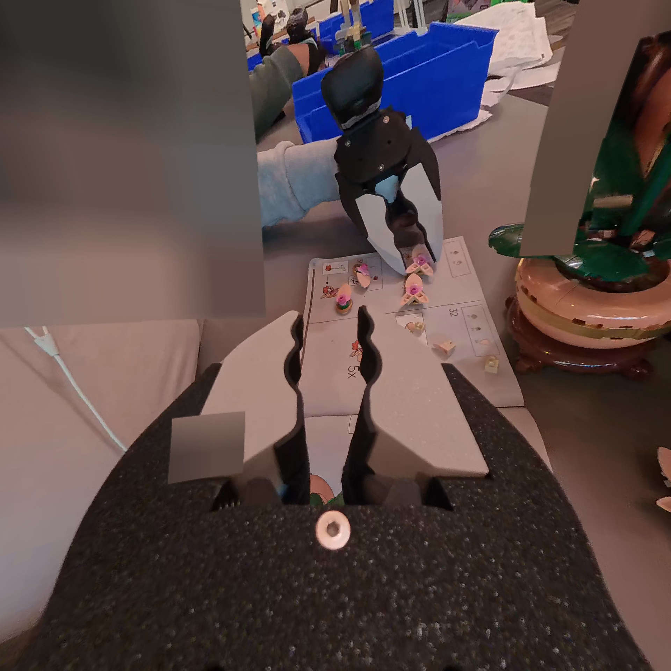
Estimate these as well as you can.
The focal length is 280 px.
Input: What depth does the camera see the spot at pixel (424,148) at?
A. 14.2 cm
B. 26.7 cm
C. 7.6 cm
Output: B
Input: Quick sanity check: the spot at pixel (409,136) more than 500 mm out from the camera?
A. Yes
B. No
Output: B
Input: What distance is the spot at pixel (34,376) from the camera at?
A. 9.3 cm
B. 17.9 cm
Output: B
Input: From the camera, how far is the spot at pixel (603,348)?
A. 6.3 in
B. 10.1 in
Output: A
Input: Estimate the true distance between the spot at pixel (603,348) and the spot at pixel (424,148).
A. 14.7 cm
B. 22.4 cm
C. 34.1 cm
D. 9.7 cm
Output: B
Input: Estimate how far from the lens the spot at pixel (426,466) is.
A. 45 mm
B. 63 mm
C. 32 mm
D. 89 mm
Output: B
